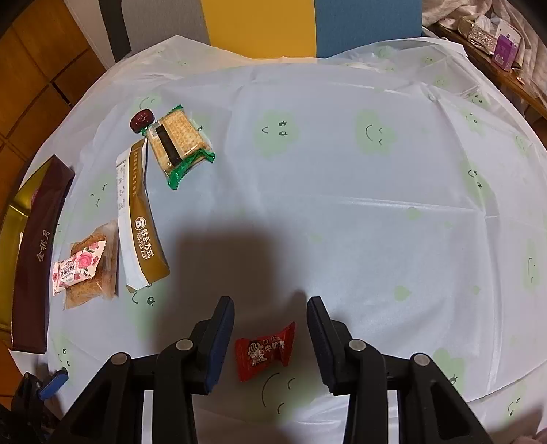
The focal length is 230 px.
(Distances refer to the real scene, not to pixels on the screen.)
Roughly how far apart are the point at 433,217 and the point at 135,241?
0.248m

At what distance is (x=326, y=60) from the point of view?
1.957 ft

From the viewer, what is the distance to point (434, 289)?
128 mm

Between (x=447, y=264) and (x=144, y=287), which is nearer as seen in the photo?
(x=447, y=264)

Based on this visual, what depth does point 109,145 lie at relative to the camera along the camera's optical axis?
240mm

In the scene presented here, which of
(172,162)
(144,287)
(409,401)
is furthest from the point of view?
(172,162)

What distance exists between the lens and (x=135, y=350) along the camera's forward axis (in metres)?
0.130

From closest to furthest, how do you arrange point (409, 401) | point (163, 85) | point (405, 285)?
point (409, 401) → point (405, 285) → point (163, 85)

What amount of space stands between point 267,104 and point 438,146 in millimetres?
193

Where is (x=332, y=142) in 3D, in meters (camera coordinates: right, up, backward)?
(0.054, 0.075, -0.196)

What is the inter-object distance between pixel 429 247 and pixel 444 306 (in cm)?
4.7

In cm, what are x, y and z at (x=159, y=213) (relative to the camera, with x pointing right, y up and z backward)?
(-10.1, 0.9, -18.2)

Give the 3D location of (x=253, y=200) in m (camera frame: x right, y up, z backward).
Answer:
(-0.015, 0.017, -0.176)

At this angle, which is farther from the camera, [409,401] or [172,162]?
[172,162]

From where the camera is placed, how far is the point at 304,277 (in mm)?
146

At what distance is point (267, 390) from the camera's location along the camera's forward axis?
11.3cm

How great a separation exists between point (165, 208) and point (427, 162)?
249 mm

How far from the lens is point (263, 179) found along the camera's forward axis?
0.184 m

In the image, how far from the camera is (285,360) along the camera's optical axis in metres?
0.118

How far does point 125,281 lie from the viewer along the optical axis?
15.7 cm

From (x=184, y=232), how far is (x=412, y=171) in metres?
0.206

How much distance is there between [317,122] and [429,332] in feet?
0.690

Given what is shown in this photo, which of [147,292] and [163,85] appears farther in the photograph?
[163,85]
